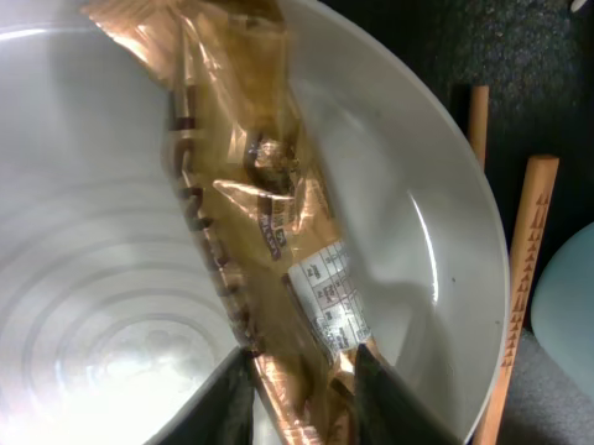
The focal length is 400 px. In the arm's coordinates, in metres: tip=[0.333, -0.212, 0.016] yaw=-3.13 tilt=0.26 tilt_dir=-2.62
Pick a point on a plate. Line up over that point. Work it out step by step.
Plate: pixel (61, 249)
Spot straight below the gripper: (303, 365)
Offset right in the image ≈ -0.053 m
Offset up in the image ≈ 0.028 m
Image right, in the arm's axes = (cos(yaw), sin(yaw)) = (cos(-3.13), sin(-3.13)) = (-1.000, -0.012)
Image up, in the arm's axes = (-sin(yaw), cos(yaw)) = (0.012, -1.000)
Move = offset right · image right + offset up · image up = -0.053 · (-1.000, -0.012) + 0.028 · (0.012, -1.000) = (0.053, -0.027) m
Goal = tip + move = (0.333, -0.212) + (0.053, -0.027) = (0.386, -0.239) m
Distance to move = √(0.053² + (-0.027)²) = 0.059 m
Lined up to begin with (within 0.02 m)? 0.059 ≥ 0.02, so no
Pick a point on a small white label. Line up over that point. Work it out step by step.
Small white label: pixel (328, 294)
Spot straight below the gripper: (303, 365)
Offset right in the image ≈ 0.006 m
Offset up in the image ≈ 0.019 m
Image right, in the arm's axes = (cos(yaw), sin(yaw)) = (cos(-3.13), sin(-3.13)) = (-1.000, -0.012)
Image up, in the arm's axes = (-sin(yaw), cos(yaw)) = (0.012, -1.000)
Move = offset right · image right + offset up · image up = 0.006 · (-1.000, -0.012) + 0.019 · (0.012, -1.000) = (-0.006, -0.019) m
Goal = tip + move = (0.333, -0.212) + (-0.006, -0.019) = (0.327, -0.231) m
Distance to move = √((-0.006)² + (-0.019)²) = 0.01992 m
Lined up to begin with (within 0.02 m)? 0.01992 < 0.02, so yes
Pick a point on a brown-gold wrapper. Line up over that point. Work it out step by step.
Brown-gold wrapper: pixel (271, 235)
Spot straight below the gripper: (303, 365)
Offset right in the image ≈ -0.007 m
Offset up in the image ≈ 0.034 m
Image right, in the arm's axes = (cos(yaw), sin(yaw)) = (cos(-3.13), sin(-3.13)) = (-1.000, -0.012)
Image up, in the arm's axes = (-sin(yaw), cos(yaw)) = (0.012, -1.000)
Move = offset right · image right + offset up · image up = -0.007 · (-1.000, -0.012) + 0.034 · (0.012, -1.000) = (0.007, -0.034) m
Goal = tip + move = (0.333, -0.212) + (0.007, -0.034) = (0.340, -0.246) m
Distance to move = √(0.007² + (-0.034)²) = 0.035 m
Lined up to begin with (within 0.02 m)? 0.035 ≥ 0.02, so no
